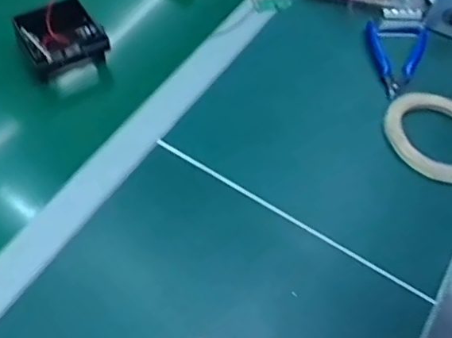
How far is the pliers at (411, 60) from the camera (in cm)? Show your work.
Edge pixels: (392, 21), (392, 100)
Physical size across the line of sight ≈ 9.4 cm
Size in pixels = 100 − 21 = 79 px
Focal length ≈ 550 px
Distance = focal length × physical size ÷ size in pixels = 550 × 9.4 ÷ 79 = 65.4 cm
